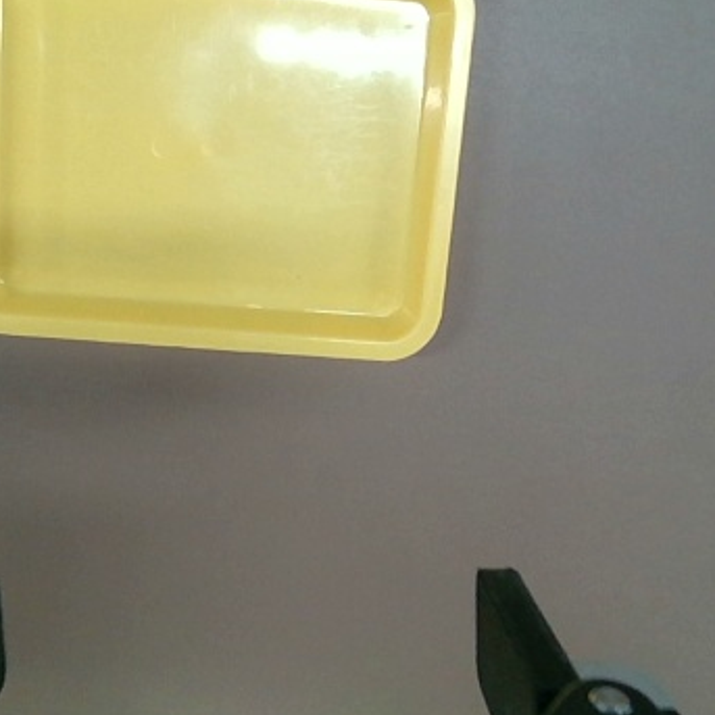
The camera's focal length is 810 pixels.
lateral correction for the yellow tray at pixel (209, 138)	Left
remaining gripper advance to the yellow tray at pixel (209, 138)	0.40 m
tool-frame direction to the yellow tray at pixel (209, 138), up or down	Up
